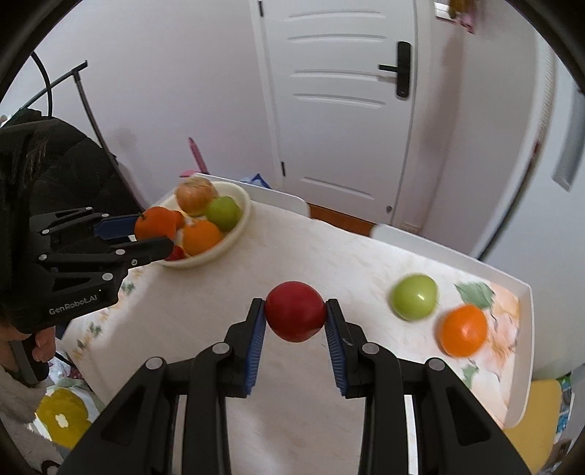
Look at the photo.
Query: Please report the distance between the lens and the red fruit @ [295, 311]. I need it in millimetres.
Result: Looks like 105 millimetres.
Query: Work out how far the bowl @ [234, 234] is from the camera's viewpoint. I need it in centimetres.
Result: Approximately 30.1 centimetres.
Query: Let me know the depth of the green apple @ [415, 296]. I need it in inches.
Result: Approximately 8.0 inches.
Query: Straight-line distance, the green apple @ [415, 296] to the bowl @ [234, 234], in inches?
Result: Close to 9.4 inches.
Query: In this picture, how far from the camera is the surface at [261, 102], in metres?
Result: Close to 1.075 metres.
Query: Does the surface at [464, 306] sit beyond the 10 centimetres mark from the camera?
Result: yes
